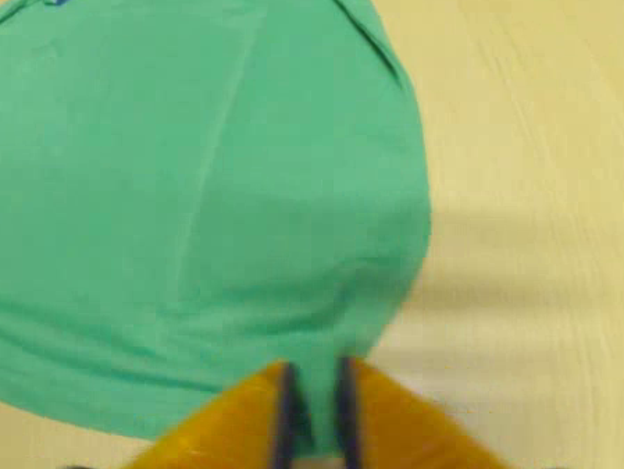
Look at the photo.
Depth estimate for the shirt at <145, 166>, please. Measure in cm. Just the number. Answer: 20.4
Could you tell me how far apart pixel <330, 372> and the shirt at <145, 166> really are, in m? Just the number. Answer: 0.137
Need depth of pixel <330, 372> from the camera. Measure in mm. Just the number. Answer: 154
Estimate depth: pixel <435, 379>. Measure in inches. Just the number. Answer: 6.0
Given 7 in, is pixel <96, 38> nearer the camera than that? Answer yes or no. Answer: No.
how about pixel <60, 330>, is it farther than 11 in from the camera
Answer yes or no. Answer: No.
